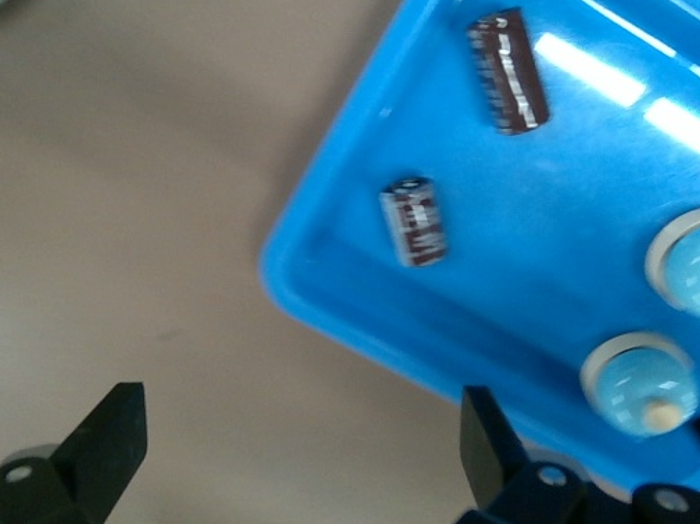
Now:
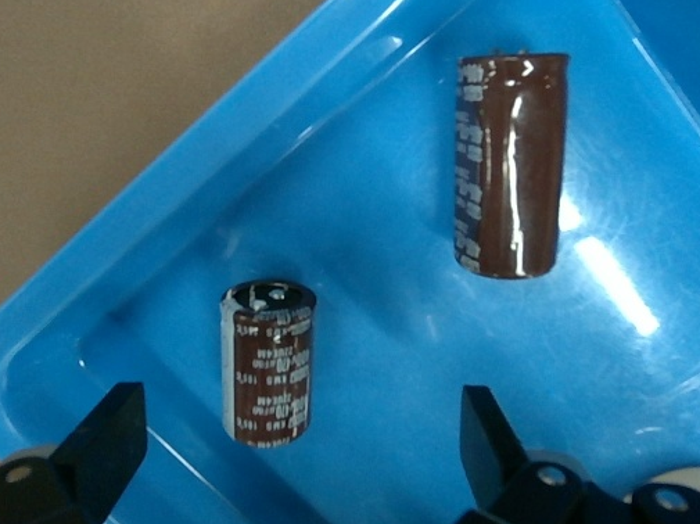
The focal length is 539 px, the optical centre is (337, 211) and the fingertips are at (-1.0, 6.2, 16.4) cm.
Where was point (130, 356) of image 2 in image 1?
[337, 248]
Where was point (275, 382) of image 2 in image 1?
[422, 227]
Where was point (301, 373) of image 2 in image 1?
[434, 219]
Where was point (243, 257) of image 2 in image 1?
[382, 173]
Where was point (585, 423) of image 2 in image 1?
[613, 205]
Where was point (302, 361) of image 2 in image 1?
[433, 212]
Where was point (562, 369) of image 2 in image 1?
[585, 178]
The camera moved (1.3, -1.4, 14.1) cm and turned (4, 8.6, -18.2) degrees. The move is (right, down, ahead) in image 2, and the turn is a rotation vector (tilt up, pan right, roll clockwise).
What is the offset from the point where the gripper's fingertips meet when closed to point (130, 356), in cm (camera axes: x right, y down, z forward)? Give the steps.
Match in image 1: (337, 248)
Lens distortion: small
Corrected for the turn = (337, 248) rotated by (-4, -8.6, 18.2) degrees = (239, 271)
Shift in x = 239 - 130 = 109 px
Pixels from centre = 239 - 337 = -98 px
Depth = (focal length * move right - pixels from centre * move ahead) / shift = (539 * 1.3 - (-98) * 14.1) / 109 = (700.7 - (-1381.8)) / 109 = 2082.5 / 109 = 19.1 cm
Right of the camera = (x - centre x) * depth / focal length = (130 - 337) * 19.1 / 539 = -7.3 cm
Down from the camera = (y - centre y) * depth / focal length = (356 - 211) * 19.1 / 539 = 5.1 cm
Offset = (right, down, depth) - fingertips = (-7.3, 5.1, 19.1) - (-1.0, 6.2, 16.4) = (-6.3, -1.1, 2.7) cm
Between the fingers? no
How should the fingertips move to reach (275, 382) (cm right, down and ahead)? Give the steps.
Match in image 1: (422, 227)
Lens distortion: small
Corrected for the turn = (422, 227) rotated by (-4, -8.6, 18.2) degrees = (327, 277)
Shift in y = 277 - 382 = -105 px
Pixels from centre = 277 - 211 = 66 px
Depth = (focal length * move down - pixels from centre * move ahead) / shift = (539 * (-1.4) - 66 * 14.1) / (-105) = (-754.6 - 930.6) / (-105) = -1685.2 / (-105) = 16.0 cm
Right of the camera = (x - centre x) * depth / focal length = (275 - 337) * 16.0 / 539 = -1.8 cm
Down from the camera = (y - centre y) * depth / focal length = (382 - 211) * 16.0 / 539 = 5.1 cm
Offset = (right, down, depth) - fingertips = (-1.8, 5.1, 16.0) - (-1.0, 6.2, 16.4) = (-0.8, -1.1, -0.4) cm
Between the fingers? maybe
